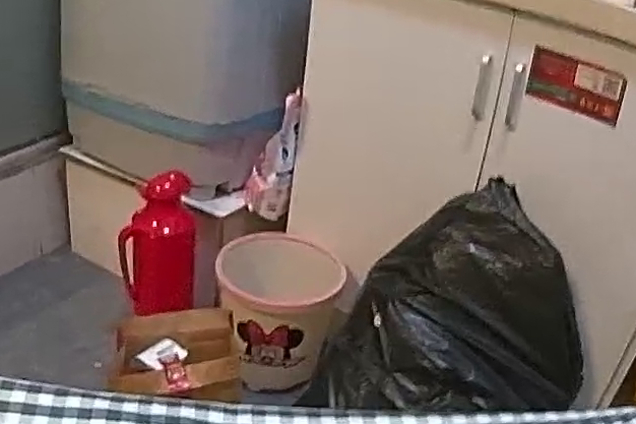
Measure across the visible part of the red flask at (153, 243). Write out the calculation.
True size ≈ 14.6 cm
Edge pixels: (118, 247), (197, 239)
Apparent size = √((197 - 118)² + (247 - 239)²) = 79 px
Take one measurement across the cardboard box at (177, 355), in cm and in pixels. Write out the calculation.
True size ≈ 17.8 cm
Edge pixels: (115, 355), (238, 355)
Apparent size = 238 - 115 = 123 px
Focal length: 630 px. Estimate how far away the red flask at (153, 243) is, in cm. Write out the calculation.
Depth = focal length · true size / apparent size = 630 · 14.6 / 79 = 116.4 cm
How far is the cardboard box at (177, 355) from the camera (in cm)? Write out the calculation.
Depth = focal length · true size / apparent size = 630 · 17.8 / 123 = 91.2 cm
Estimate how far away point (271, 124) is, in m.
1.193
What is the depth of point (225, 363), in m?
0.889
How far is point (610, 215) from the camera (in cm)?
82.9
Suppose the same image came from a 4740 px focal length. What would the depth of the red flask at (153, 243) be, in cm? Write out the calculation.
Depth = focal length · true size / apparent size = 4740 · 14.6 / 79 = 876.0 cm
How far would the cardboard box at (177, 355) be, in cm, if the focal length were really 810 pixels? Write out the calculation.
Depth = focal length · true size / apparent size = 810 · 17.8 / 123 = 117.2 cm
